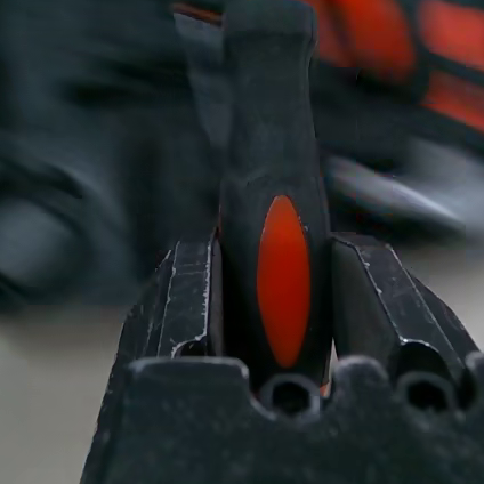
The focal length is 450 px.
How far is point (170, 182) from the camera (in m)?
0.19
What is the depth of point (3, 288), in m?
0.16
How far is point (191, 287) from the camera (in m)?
0.07
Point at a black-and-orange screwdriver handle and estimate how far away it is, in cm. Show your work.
Position in the image: (273, 226)
Endpoints: (221, 191), (324, 189)
Apparent size = √((324 − 221)² + (191 − 189)²) = 103 px
Real size ≈ 2.3 cm
Distance = focal length × real size ÷ apparent size = 450 × 2.3 ÷ 103 = 10.0 cm
